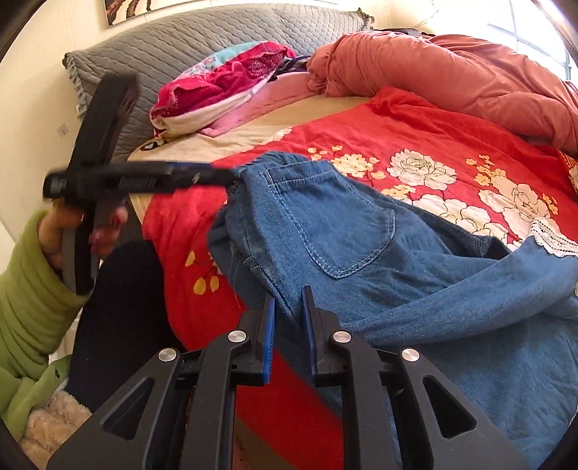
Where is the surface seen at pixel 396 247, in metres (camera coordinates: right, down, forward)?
(0.085, 0.010, 0.164)

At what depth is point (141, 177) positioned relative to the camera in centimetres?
12.8

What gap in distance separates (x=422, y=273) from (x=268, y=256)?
11.4 centimetres

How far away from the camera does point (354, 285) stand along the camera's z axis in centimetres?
14.9

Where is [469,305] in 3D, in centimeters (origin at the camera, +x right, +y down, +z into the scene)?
(11.8, 4.5, 10.7)

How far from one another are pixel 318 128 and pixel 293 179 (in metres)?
0.276

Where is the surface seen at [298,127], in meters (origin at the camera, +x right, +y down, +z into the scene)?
(0.021, -0.229, 0.443)

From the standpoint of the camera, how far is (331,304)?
5.53 inches

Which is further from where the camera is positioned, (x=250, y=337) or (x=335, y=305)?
(x=335, y=305)

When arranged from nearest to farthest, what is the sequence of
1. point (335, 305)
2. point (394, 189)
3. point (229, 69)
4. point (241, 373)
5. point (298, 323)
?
point (241, 373), point (298, 323), point (335, 305), point (394, 189), point (229, 69)

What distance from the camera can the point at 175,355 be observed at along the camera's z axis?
0.062 meters

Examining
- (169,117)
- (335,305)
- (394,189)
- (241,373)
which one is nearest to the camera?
(241,373)

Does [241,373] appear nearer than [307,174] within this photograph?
Yes

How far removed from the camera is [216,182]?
0.186 m

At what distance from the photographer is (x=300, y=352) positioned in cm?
12.3

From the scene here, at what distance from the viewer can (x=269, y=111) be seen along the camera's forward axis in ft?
2.284

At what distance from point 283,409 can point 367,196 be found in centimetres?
20.5

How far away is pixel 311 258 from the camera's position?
0.522 ft

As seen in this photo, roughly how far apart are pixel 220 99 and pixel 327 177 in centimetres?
58.4

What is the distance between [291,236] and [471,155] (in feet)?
1.328

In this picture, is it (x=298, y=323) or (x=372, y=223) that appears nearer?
(x=298, y=323)

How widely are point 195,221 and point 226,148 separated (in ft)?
0.947

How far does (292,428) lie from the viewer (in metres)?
0.106
